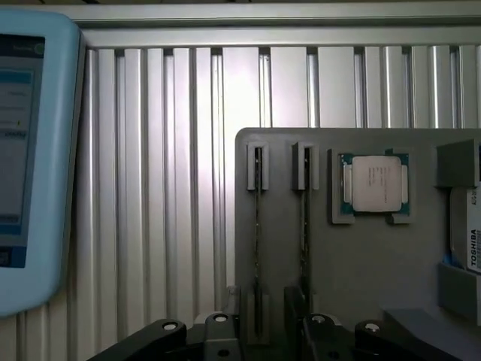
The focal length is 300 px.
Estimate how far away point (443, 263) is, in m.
0.230
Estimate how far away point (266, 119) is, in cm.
24.4
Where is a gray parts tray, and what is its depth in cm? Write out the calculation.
Location: (373, 263)
Edge pixels: (235, 239), (447, 239)
Span in pixels = 447 − 235 = 212 px
True span ≈ 17.0 cm
Distance from the camera = focal length × true span / span in pixels = 300 × 17.0 / 212 = 24.1 cm
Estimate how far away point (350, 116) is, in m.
0.243
